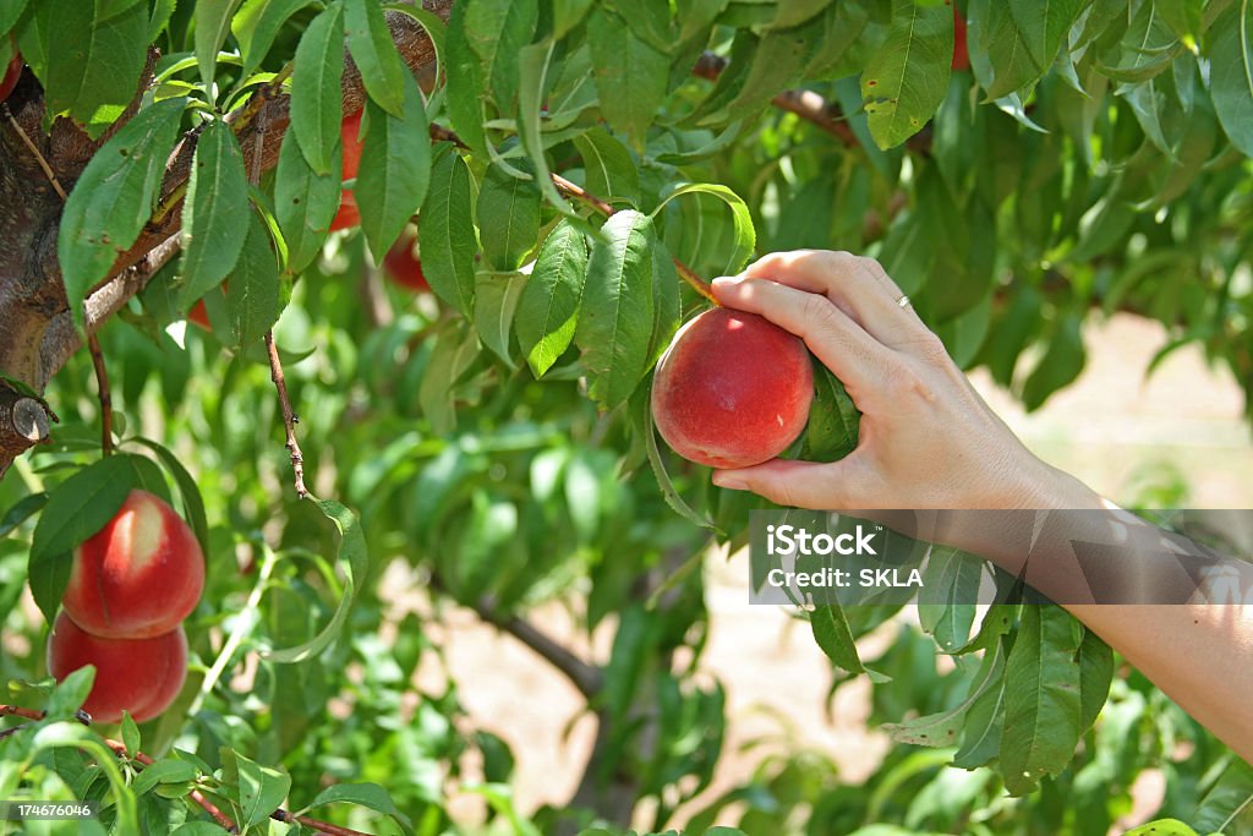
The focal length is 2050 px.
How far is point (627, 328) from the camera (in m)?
0.852
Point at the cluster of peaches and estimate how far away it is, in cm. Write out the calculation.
Position in the image: (131, 611)
Endpoints: (108, 721), (153, 495)
Span in pixels = √((153 − 108)² + (721 − 495)²) = 230 px
Physical span ≈ 12.4 cm
Distance from the camera = focal length × physical span ÷ span in pixels = 2050 × 12.4 ÷ 230 = 110.5 cm
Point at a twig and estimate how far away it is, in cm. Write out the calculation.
Position in the image: (595, 205)
Endpoints: (432, 124), (718, 302)
Span in pixels = √((718 − 432)² + (302 − 124)²) = 337 px
Physical span ≈ 14.5 cm
Distance from the camera = focal length × physical span ÷ span in pixels = 2050 × 14.5 ÷ 337 = 88.2 cm
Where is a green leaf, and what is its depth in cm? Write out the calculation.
Position in the image: (114, 200)
Endpoints: (66, 298), (167, 99)
Span in pixels = √((167 − 66)² + (298 − 99)²) = 223 px
Physical span ≈ 8.6 cm
Distance from the camera = focal length × physical span ÷ span in pixels = 2050 × 8.6 ÷ 223 = 79.1 cm
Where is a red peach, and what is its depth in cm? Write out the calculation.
Position in the image: (732, 389)
Endpoints: (660, 430), (806, 349)
Span in pixels = √((806 − 660)² + (430 − 349)²) = 167 px
Physical span ≈ 7.5 cm
Distance from the camera = focal length × physical span ÷ span in pixels = 2050 × 7.5 ÷ 167 = 92.1 cm
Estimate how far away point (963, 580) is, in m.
0.989
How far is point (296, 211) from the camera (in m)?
0.815
